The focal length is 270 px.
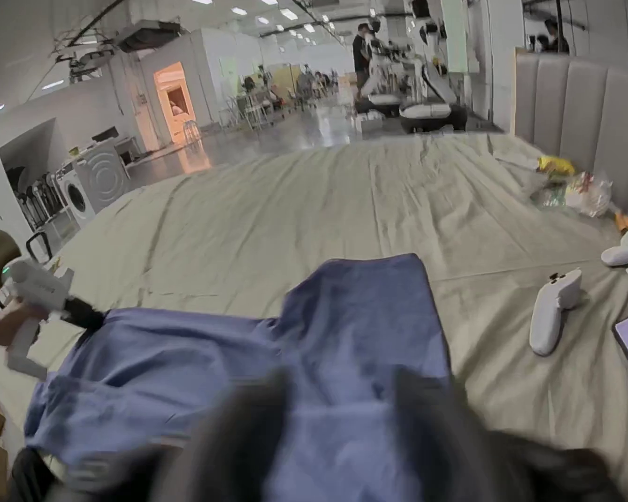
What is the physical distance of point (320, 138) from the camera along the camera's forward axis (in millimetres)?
3296

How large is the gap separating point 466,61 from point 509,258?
365.3cm

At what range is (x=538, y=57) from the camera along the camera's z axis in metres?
0.50

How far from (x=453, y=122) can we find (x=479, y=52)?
153.9 centimetres

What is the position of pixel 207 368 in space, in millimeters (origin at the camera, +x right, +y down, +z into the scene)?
(-133, 140, 290)

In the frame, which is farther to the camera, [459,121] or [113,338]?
[459,121]

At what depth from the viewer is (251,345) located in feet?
1.01

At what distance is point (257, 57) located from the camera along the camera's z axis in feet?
19.32

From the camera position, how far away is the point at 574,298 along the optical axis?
22.3cm

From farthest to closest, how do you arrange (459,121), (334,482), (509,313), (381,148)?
(459,121) → (381,148) → (509,313) → (334,482)

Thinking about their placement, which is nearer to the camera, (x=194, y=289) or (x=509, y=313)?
(x=509, y=313)

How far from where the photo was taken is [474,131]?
2501 millimetres

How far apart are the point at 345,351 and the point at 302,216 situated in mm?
331

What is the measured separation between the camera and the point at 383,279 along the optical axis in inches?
13.96

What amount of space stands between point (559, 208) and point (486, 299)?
13.32 inches

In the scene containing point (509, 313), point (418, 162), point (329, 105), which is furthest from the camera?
point (329, 105)

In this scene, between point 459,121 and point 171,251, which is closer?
point 171,251

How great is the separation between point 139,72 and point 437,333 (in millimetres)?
9039

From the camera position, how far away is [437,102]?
7.805 feet

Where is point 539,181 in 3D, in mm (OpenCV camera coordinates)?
(542, -174, 476)

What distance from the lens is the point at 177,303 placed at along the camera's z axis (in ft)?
1.35

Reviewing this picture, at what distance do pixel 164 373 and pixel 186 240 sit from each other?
1.152 ft

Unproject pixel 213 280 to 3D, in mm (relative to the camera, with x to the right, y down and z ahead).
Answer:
(-173, 50, 438)
